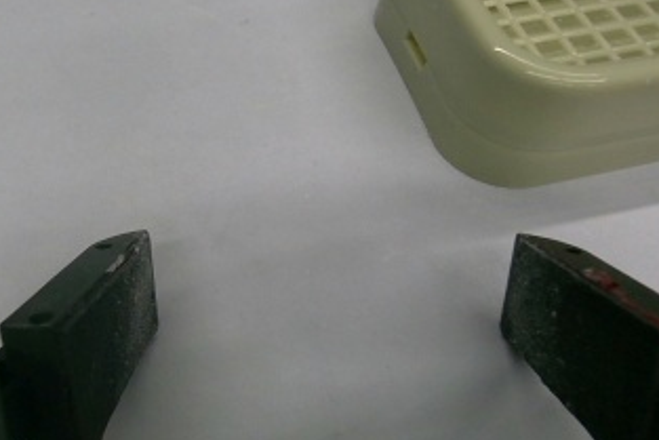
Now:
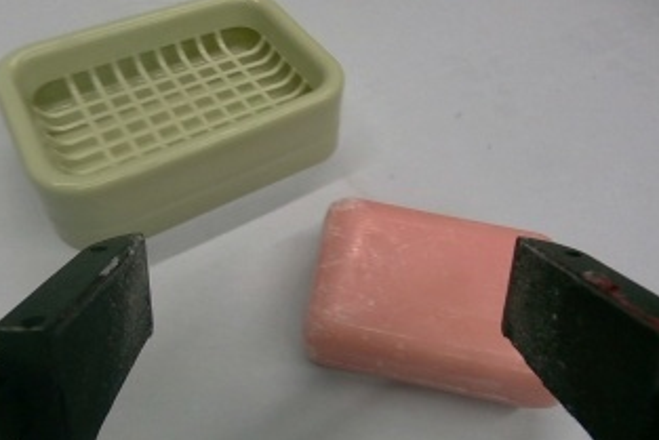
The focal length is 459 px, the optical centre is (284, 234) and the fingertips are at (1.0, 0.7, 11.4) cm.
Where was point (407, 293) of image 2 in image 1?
out of view
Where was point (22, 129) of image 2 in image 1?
out of view
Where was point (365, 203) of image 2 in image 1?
out of view
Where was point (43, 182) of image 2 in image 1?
[507, 62]
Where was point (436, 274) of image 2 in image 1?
out of view
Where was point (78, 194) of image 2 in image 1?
[563, 89]
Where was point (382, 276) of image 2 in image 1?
out of view
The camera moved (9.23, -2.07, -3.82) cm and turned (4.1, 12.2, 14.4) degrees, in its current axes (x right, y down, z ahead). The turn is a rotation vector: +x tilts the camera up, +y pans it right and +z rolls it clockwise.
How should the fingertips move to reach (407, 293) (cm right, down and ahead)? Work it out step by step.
Match in image 1: out of view, so can't triangulate
Depth by eye ≈ 13.1 cm
Right of the camera = (x − centre x) × depth / focal length = (407 − 284) × 13.1 / 459 = 3.5 cm
Down from the camera = (y − centre y) × depth / focal length = (293 − 234) × 13.1 / 459 = 1.7 cm
From the fingertips = (right, down, depth) − fingertips = (3.5, 1.7, 13.1) − (1.0, 0.7, 11.4) = (2.5, 1.0, 1.7) cm
Is that point where the fingertips would close? maybe
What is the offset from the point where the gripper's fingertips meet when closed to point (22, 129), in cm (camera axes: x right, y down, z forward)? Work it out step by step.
Match in image 1: out of view, so can't triangulate
Depth by eye ≈ 15.4 cm
Right of the camera = (x − centre x) × depth / focal length = (22 − 284) × 15.4 / 459 = -8.8 cm
Down from the camera = (y − centre y) × depth / focal length = (129 − 234) × 15.4 / 459 = -3.5 cm
From the fingertips = (right, down, depth) − fingertips = (-8.8, -3.5, 15.4) − (1.0, 0.7, 11.4) = (-9.8, -4.2, 4.0) cm
Is that point where the fingertips would close? no
